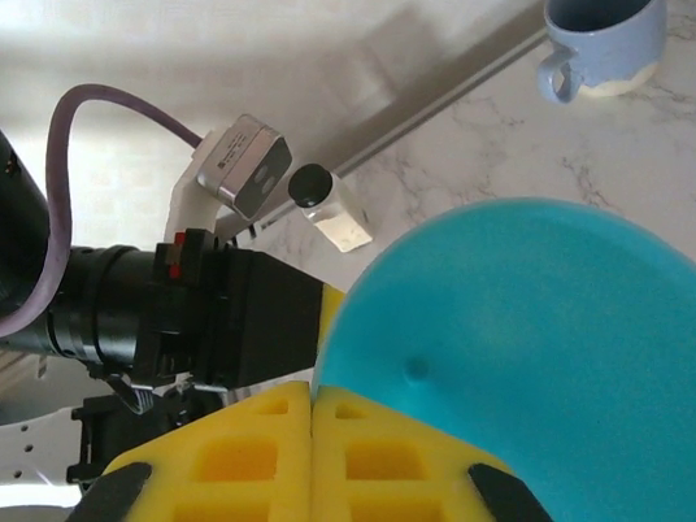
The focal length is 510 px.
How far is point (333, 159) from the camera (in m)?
0.69
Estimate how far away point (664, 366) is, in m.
0.10
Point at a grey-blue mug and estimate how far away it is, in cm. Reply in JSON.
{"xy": [608, 8], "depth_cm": 45.9}
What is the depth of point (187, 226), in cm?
23.7
